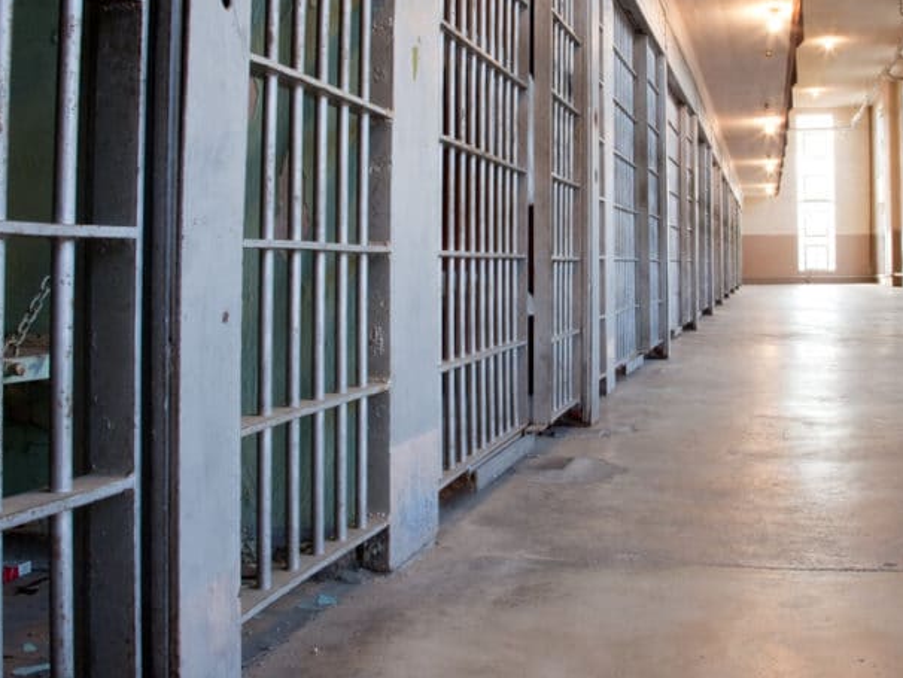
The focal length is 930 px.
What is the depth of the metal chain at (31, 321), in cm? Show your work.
Edge pixels: (52, 279), (6, 357)
True size ≈ 30.2 cm
Apparent size = √((52 − 6)² + (357 − 279)²) = 91 px
Distance from the camera = focal length × true size / apparent size = 930 × 30.2 / 91 = 308.6 cm
